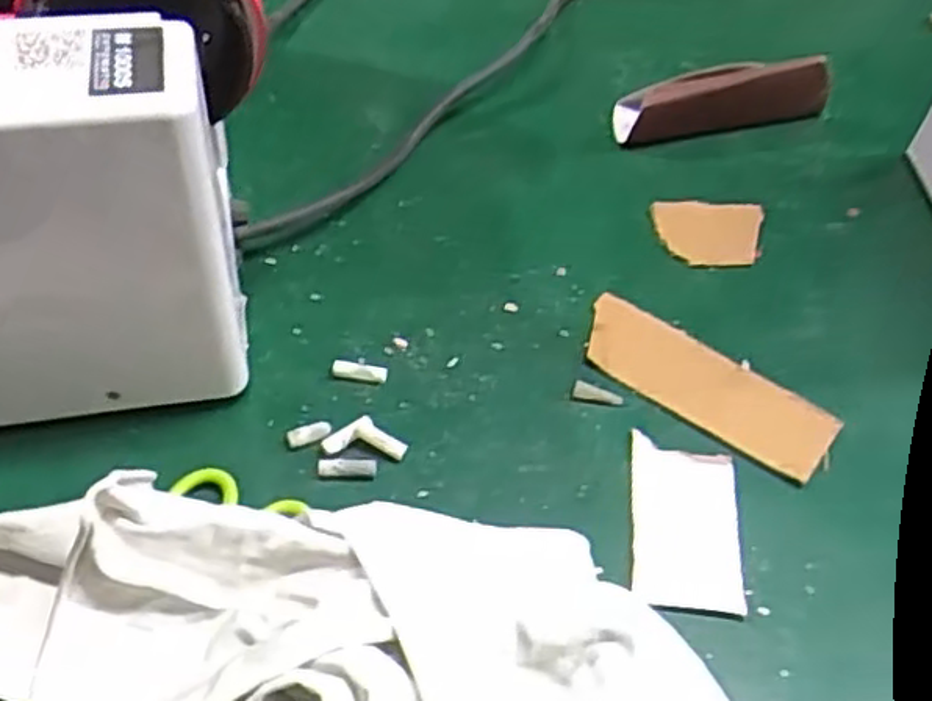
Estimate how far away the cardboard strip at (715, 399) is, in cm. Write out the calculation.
Edges: (592, 321), (828, 453)
Actual size ≈ 11.6 cm
Apparent size = √((828 − 592)² + (453 − 321)²) = 270 px
Focal length ≈ 970 px
Depth = focal length × actual size ÷ apparent size = 970 × 11.6 ÷ 270 = 41.7 cm
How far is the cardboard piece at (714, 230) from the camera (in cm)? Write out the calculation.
Edges: (650, 215), (763, 220)
Actual size ≈ 5.6 cm
Apparent size = √((763 − 650)² + (220 − 215)²) = 113 px
Depth = focal length × actual size ÷ apparent size = 970 × 5.6 ÷ 113 = 48.1 cm
